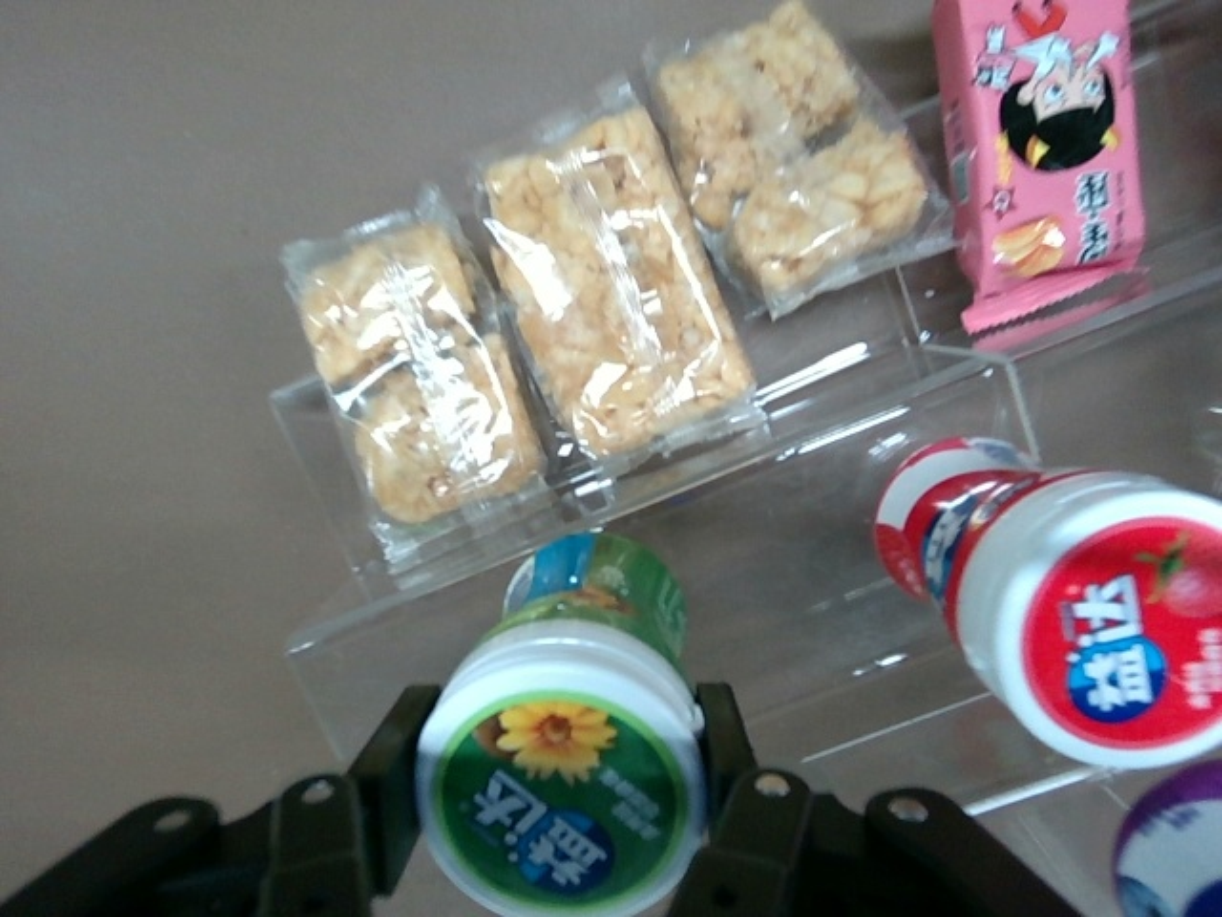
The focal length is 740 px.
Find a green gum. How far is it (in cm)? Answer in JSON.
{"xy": [560, 765], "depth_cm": 13.0}
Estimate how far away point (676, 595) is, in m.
0.207
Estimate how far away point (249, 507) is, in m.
0.316
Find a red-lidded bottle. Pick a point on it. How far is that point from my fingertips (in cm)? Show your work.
Where the fingertips would meet: at (573, 712), depth ~ 15.5 cm
Red-lidded bottle: at (1117, 621), depth ~ 13.4 cm
Ahead = object depth - fingertip depth = 13.4 - 15.5 = -2.1 cm
Right of the fingertips ~ 10.1 cm
Down from the fingertips ~ -2.4 cm
Total distance = sqrt(ahead**2 + right**2 + down**2) = sqrt((-2.1)**2 + 10.1**2 + (-2.4)**2) = 10.6 cm
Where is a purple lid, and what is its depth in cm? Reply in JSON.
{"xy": [1177, 860], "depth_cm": 14.6}
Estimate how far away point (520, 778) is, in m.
0.131
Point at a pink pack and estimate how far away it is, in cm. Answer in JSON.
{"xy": [1041, 136], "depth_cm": 21.8}
